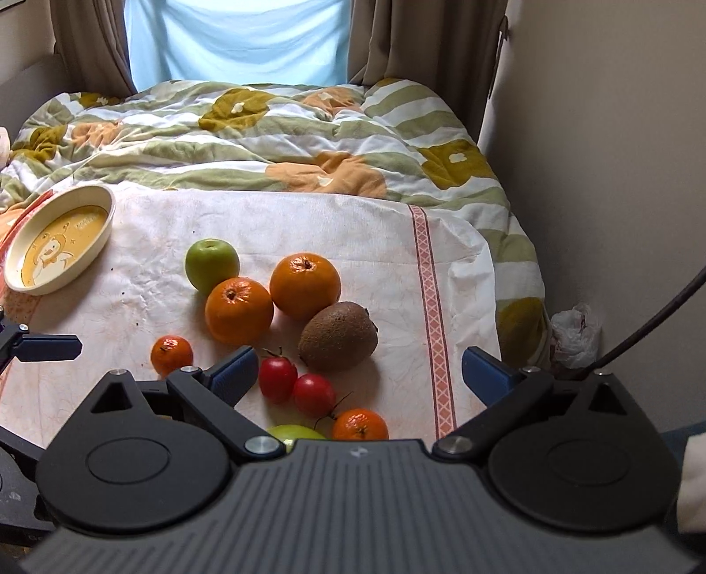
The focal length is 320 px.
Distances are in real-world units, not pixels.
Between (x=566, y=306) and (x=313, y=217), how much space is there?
28.30 inches

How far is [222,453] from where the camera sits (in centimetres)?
5.2

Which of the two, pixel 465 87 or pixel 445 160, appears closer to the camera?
pixel 445 160

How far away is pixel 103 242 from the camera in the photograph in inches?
11.90

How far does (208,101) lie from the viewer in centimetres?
95.6

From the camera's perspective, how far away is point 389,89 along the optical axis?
103.5 centimetres

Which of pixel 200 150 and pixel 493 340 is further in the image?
pixel 200 150

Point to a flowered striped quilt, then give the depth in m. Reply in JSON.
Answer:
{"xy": [264, 128], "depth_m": 0.826}

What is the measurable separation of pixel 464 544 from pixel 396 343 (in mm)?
253

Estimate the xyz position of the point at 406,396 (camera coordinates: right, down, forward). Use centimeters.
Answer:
(4.0, 10.1, 25.0)

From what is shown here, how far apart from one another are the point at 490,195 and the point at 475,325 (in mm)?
500

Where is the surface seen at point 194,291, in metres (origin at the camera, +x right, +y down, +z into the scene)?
(-0.159, 0.020, 0.296)

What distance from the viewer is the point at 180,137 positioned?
2.747 ft

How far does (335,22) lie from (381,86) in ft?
1.534

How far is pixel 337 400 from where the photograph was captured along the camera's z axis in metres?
0.243

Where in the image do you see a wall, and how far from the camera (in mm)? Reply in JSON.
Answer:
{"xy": [595, 132], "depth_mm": 606}

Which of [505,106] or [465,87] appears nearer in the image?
[505,106]

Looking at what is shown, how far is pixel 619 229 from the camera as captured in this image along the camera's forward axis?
55.1cm

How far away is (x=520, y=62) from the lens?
0.911m

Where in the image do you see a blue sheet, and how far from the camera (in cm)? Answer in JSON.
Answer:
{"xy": [238, 39], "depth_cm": 117.5}

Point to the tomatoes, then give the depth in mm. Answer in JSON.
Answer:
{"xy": [315, 396], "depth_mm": 221}
